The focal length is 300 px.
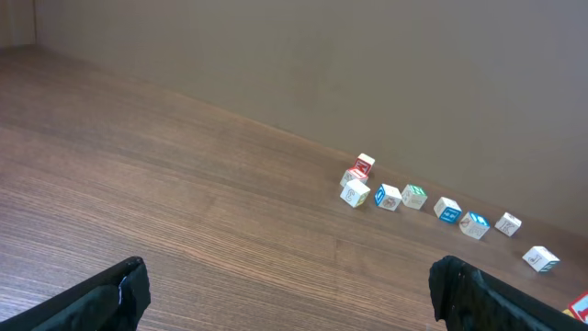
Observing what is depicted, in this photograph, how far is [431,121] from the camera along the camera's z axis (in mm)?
591

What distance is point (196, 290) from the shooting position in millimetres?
262

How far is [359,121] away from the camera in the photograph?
60.4 centimetres

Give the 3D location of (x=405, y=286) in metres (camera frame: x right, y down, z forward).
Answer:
(0.133, 0.144, 0.357)

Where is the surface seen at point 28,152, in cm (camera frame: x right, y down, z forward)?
(-29.6, -1.6, 32.8)

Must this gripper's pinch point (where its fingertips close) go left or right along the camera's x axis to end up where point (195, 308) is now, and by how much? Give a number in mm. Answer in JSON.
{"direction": "left", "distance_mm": 82}

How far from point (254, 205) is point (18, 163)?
0.257 m

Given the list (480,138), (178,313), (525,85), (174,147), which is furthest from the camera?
(480,138)

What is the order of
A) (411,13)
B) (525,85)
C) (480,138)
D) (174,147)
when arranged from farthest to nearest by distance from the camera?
1. (480,138)
2. (525,85)
3. (411,13)
4. (174,147)

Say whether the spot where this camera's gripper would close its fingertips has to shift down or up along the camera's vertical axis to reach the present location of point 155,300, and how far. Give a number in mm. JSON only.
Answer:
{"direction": "down", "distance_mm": 76}

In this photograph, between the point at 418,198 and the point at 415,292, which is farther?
the point at 418,198

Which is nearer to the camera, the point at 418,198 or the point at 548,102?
the point at 418,198

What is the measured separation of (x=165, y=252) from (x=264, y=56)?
400mm

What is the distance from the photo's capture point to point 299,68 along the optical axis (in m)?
0.560

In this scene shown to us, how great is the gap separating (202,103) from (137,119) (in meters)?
0.156

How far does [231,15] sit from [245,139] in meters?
0.221

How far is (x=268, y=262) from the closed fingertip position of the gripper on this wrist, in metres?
0.233

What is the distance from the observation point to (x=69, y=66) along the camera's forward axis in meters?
0.532

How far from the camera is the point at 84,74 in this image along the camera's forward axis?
52.8 centimetres

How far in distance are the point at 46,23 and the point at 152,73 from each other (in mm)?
207

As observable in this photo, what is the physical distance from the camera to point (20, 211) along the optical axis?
0.265 m

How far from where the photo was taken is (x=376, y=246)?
1.320ft

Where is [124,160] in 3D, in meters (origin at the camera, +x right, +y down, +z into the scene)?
(-0.213, -0.008, 0.371)

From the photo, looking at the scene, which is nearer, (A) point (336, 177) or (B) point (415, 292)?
(B) point (415, 292)

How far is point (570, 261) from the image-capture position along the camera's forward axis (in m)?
0.572

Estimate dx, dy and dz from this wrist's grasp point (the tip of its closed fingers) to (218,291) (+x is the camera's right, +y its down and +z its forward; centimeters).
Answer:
(-6.8, 7.9, 17.3)

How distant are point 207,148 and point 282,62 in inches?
8.78
